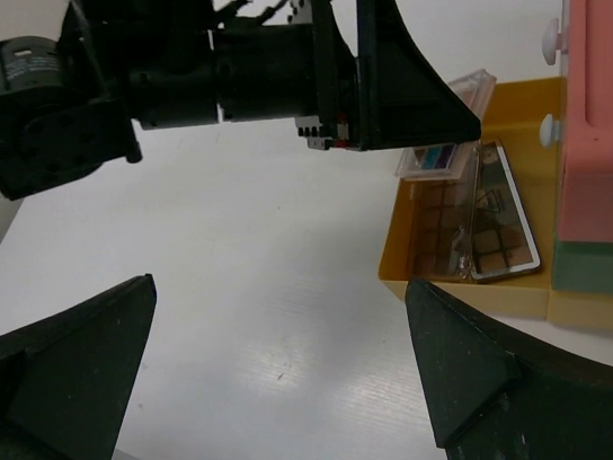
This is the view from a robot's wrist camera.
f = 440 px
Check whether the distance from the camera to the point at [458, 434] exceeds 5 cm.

Yes.

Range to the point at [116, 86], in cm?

21.8

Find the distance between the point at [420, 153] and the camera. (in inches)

12.7

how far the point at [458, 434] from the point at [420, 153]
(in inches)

9.7

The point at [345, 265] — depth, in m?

0.422

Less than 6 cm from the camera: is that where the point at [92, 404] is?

No.

